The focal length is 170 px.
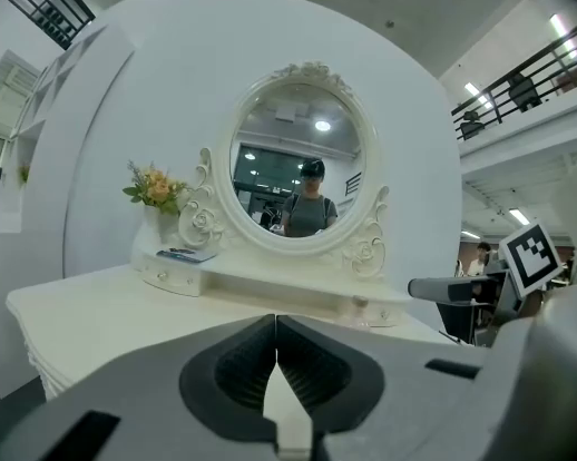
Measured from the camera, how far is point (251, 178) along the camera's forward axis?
50.9 cm

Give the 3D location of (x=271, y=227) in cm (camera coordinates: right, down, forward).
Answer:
(-5.2, -0.9, 50.9)

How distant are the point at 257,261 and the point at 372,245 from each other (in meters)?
0.357

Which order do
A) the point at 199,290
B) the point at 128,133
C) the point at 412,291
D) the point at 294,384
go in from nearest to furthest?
1. the point at 294,384
2. the point at 412,291
3. the point at 199,290
4. the point at 128,133

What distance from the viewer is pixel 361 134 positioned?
0.525 metres

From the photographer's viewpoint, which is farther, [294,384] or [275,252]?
[275,252]

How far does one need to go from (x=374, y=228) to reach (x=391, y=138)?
14.24 inches

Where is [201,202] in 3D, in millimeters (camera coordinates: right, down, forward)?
(-257, -86, 454)

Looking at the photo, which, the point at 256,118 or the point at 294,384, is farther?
the point at 256,118

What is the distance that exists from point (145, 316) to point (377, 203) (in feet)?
2.143

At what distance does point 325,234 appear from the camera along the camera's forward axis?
1.586ft

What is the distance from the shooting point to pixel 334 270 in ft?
1.623

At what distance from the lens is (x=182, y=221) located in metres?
0.442

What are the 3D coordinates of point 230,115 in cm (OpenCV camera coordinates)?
(-17.7, -36.8, 45.4)

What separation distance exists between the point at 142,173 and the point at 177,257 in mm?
264

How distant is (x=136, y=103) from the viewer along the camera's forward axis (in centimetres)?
45.5

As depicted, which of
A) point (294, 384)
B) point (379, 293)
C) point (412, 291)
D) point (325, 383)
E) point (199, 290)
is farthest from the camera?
point (379, 293)

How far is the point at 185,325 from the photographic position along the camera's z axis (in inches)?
9.39

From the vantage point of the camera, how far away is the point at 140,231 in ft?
1.277

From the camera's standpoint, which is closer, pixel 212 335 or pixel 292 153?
pixel 212 335

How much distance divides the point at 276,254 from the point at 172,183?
370 mm

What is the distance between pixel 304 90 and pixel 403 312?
0.791 metres

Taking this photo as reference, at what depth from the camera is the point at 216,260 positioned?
41.3cm
